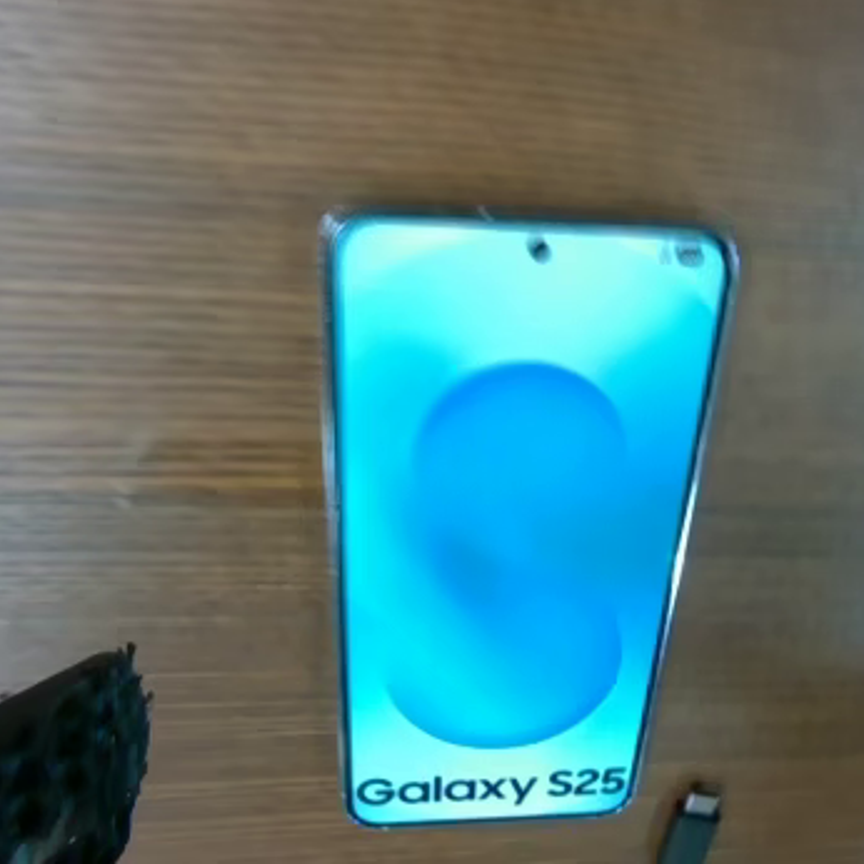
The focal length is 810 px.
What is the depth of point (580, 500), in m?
0.159
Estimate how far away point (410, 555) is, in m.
0.159
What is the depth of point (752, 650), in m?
0.197
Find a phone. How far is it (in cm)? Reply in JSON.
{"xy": [523, 330], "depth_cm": 14.3}
